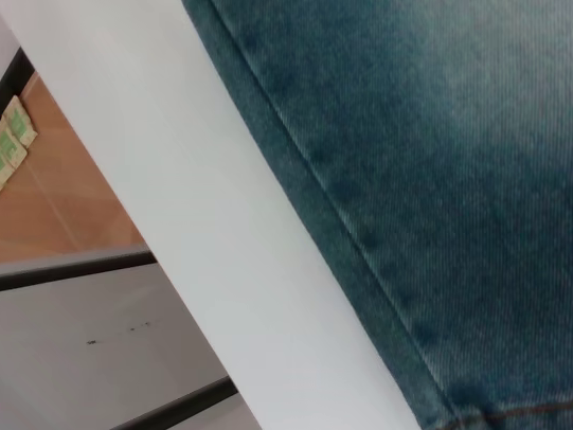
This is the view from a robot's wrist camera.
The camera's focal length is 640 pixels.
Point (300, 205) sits 22.9 centimetres from the camera.
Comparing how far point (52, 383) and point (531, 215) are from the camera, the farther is point (52, 383).
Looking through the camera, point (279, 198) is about 23.7 centimetres away.
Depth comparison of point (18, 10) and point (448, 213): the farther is point (18, 10).
